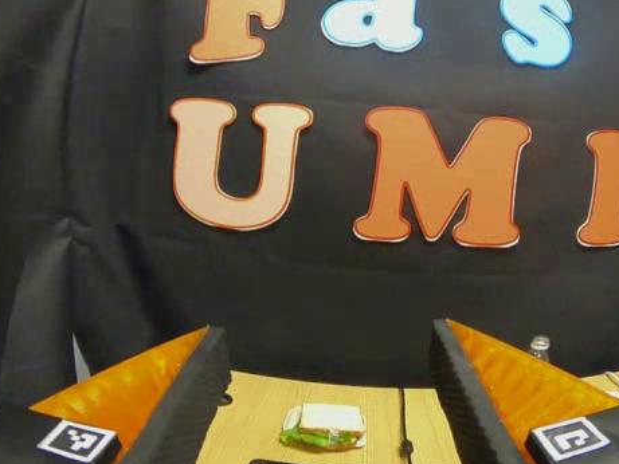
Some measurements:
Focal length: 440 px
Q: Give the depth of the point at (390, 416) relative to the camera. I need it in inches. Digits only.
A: 28.0
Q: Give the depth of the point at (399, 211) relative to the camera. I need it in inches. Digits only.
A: 32.4
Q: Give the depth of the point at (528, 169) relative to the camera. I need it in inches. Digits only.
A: 30.9
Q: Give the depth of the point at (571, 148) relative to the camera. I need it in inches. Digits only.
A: 30.3
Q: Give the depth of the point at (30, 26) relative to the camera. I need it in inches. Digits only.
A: 28.5
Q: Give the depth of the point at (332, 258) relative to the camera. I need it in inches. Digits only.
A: 33.5
